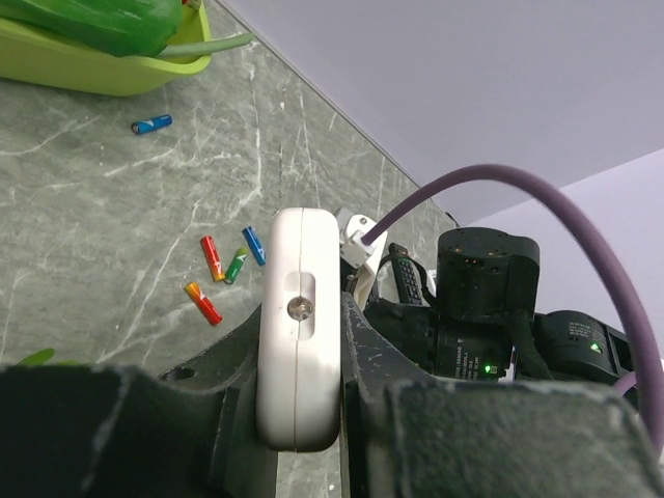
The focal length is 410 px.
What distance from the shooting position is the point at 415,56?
659mm

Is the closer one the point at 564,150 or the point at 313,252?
the point at 313,252

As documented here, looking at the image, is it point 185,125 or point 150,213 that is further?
point 185,125

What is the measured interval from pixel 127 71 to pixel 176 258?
0.155 metres

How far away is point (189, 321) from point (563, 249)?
825 millimetres

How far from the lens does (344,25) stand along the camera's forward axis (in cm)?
61.4

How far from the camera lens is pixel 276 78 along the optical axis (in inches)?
23.44

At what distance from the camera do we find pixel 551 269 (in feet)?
2.891

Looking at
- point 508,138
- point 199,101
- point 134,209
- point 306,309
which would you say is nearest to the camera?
point 306,309

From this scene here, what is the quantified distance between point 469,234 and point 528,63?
531 mm

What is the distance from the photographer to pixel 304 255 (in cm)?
8.8

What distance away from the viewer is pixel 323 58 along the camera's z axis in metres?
0.664

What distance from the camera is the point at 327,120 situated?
26.60 inches

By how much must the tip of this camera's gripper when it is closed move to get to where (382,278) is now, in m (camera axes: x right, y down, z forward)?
(0.086, 0.024, 0.484)

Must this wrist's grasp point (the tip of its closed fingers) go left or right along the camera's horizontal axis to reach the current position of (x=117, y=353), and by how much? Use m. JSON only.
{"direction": "left", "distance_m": 0.149}

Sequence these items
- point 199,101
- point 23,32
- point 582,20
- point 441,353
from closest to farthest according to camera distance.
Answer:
point 23,32, point 441,353, point 199,101, point 582,20

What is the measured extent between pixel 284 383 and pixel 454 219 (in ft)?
3.385

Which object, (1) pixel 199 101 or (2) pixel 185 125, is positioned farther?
(1) pixel 199 101

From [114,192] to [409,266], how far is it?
474 millimetres

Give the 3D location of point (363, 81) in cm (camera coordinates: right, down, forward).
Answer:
(5.7, -29.5, 70.3)

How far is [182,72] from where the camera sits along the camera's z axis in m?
0.330

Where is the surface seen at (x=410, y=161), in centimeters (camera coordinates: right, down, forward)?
(17.0, -19.3, 86.7)

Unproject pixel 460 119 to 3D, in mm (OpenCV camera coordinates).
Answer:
(247, -252, 773)

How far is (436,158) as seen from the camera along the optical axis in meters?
0.860

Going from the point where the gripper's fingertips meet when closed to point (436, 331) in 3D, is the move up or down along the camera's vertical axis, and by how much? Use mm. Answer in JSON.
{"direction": "down", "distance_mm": 45}

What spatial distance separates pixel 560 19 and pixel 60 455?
77.2 cm

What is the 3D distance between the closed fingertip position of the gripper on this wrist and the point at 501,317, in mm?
194
